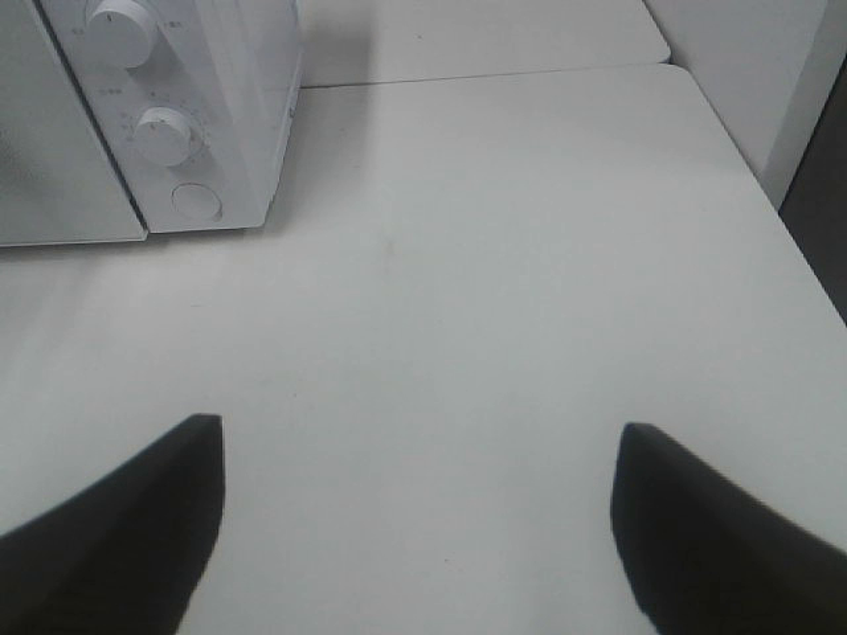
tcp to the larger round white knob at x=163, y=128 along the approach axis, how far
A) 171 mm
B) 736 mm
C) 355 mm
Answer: C)
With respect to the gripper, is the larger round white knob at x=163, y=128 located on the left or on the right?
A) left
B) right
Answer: A)
